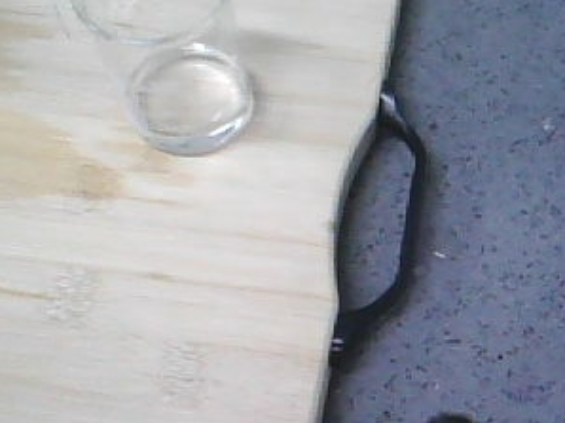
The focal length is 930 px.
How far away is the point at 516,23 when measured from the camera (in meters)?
0.374

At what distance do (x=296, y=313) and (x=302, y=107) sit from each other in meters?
0.083

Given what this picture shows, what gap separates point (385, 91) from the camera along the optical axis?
13.61 inches

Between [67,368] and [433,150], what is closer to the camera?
[67,368]

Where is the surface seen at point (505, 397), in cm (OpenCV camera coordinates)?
(7.1, 6.0, 29.0)

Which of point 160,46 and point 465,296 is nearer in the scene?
point 160,46

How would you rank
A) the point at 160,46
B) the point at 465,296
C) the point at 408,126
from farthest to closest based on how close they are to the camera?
the point at 408,126
the point at 465,296
the point at 160,46

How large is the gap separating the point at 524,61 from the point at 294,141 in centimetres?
10.3

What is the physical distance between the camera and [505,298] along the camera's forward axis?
30.9 centimetres

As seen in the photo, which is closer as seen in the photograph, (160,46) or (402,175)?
(160,46)

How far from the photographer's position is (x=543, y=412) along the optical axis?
0.939 feet

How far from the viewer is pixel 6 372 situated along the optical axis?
29.4 cm

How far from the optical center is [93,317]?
30.1cm

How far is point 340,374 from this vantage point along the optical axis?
0.985 ft

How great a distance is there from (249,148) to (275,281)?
0.178 feet

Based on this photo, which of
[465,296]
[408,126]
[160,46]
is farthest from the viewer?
[408,126]

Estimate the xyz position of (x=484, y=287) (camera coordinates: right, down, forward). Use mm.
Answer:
(69, 26, 312)

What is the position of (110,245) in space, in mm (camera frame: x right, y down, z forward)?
(-56, 11, 314)

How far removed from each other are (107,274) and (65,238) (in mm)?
21

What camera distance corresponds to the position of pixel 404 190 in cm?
33.6

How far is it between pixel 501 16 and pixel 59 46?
0.174 meters

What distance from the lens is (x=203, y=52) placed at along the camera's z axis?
0.971 ft
